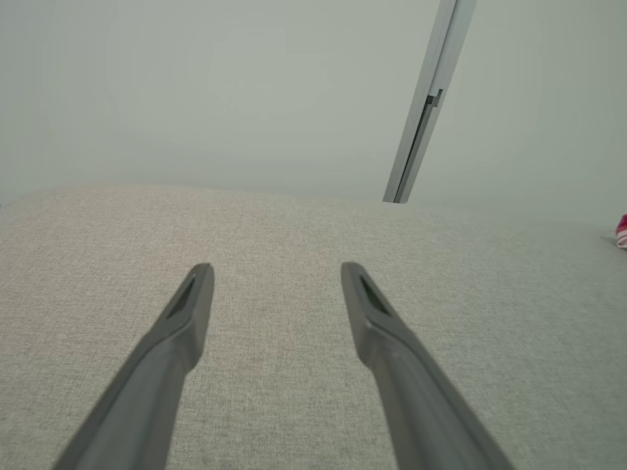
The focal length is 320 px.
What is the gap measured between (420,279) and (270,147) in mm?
519

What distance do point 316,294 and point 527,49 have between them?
73.2cm

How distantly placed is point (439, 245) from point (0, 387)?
0.400 metres

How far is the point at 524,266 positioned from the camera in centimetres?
36.6

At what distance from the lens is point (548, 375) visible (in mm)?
237

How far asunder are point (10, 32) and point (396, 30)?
73.9 cm

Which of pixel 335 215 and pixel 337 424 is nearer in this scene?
pixel 337 424

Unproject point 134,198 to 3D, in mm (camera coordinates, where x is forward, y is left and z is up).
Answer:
(403, 234, 49)

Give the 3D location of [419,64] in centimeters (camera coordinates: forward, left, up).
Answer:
(67.3, -21.3, 34.3)

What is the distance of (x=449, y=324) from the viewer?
0.265 m

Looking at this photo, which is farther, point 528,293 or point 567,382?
point 528,293

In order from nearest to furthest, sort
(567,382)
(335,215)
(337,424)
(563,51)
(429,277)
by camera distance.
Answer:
1. (337,424)
2. (567,382)
3. (429,277)
4. (335,215)
5. (563,51)

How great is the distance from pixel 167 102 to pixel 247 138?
179 millimetres

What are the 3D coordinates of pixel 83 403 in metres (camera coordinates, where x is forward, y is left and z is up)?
(0.167, 0.132, -0.098)

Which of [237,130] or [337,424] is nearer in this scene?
[337,424]

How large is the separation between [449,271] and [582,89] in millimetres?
689

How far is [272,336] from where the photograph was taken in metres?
0.226

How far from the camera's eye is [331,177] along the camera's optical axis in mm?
778

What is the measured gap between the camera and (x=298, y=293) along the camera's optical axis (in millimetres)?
268

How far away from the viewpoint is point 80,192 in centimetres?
40.7

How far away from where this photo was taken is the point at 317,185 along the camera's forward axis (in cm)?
78.6

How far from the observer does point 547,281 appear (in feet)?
1.128

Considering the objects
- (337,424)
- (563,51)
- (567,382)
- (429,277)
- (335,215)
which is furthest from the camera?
(563,51)
